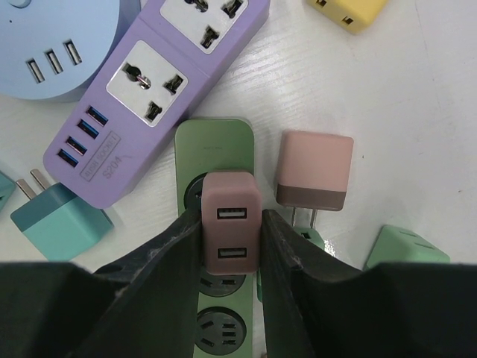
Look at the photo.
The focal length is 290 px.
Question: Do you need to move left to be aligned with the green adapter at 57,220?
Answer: yes

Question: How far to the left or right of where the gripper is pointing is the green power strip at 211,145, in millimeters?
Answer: left 12

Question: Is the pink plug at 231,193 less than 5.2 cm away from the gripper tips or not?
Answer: yes

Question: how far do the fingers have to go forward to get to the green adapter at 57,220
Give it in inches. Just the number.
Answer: 0.5

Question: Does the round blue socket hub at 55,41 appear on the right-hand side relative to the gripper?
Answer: no

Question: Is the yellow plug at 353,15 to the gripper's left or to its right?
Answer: right

